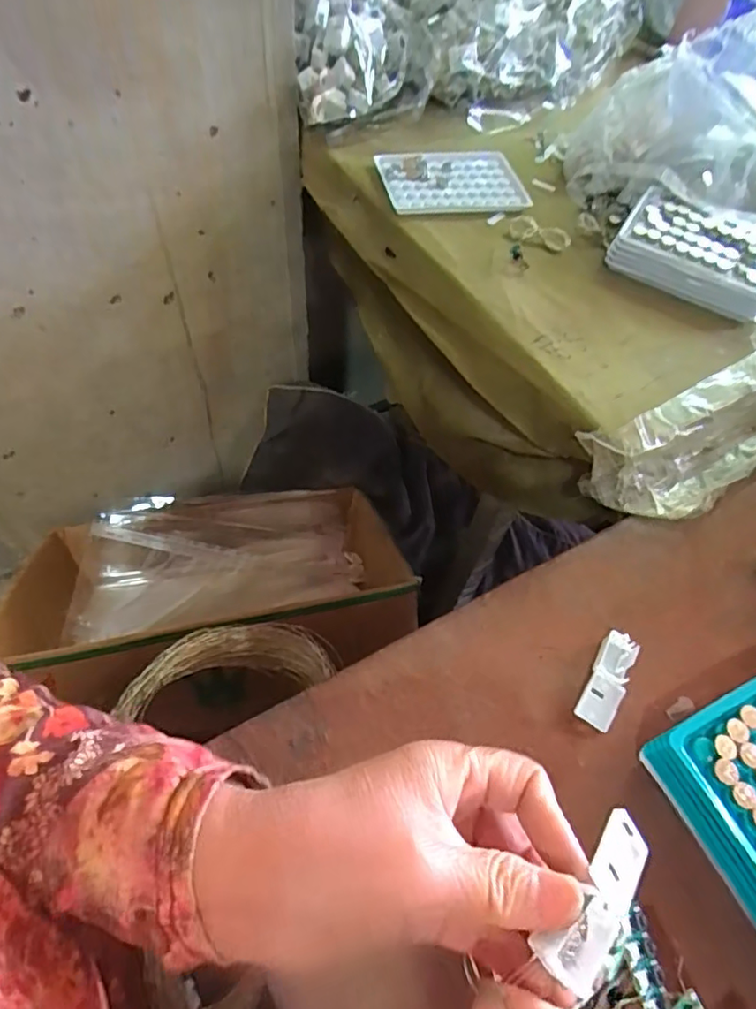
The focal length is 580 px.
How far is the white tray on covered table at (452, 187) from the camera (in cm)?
55.7
